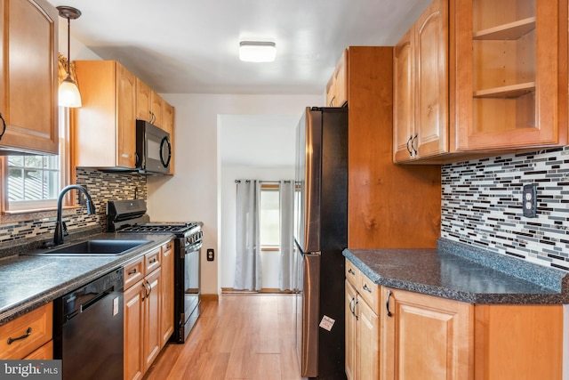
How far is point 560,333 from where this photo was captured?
3.79 ft

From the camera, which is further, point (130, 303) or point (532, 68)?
point (130, 303)

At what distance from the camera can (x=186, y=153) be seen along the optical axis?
347 centimetres

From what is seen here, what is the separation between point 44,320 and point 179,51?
2044 millimetres

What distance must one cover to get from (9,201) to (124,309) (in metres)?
0.88

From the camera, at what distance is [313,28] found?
207 centimetres

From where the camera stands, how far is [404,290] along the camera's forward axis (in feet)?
4.37

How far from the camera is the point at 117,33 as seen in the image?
216cm

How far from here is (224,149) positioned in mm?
4945

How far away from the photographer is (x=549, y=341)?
116cm

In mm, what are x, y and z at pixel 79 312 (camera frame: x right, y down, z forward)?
(-855, 512, 1291)

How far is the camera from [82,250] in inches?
83.7

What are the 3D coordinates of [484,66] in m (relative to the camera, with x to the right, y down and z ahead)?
(0.87, -0.54, 1.36)

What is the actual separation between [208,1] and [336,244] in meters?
1.65

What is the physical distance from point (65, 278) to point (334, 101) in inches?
78.8

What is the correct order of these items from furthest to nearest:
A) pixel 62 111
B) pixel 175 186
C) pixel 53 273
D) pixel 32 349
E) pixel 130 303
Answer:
pixel 175 186
pixel 62 111
pixel 130 303
pixel 53 273
pixel 32 349

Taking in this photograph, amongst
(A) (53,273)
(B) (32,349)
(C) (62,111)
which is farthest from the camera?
(C) (62,111)

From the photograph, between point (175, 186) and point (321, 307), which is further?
point (175, 186)

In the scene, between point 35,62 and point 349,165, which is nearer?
point 35,62

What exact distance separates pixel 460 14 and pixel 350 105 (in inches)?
29.9

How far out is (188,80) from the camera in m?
3.09

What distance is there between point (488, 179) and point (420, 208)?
47 cm

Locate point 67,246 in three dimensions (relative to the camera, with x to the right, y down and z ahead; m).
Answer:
(-1.36, 0.35, 1.94)
